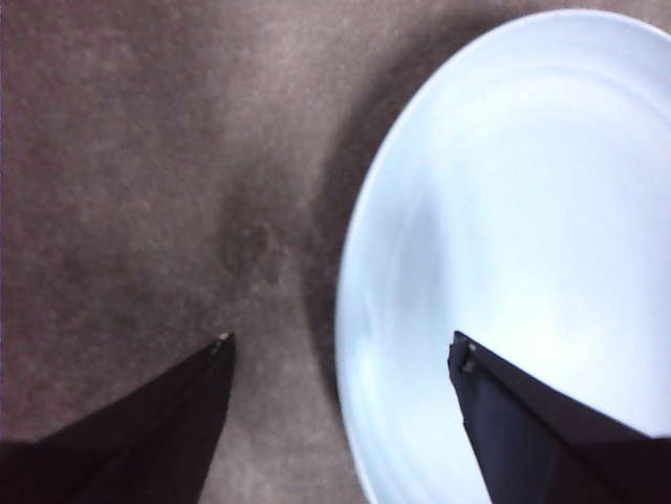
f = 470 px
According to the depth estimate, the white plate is 17 centimeters from the camera.
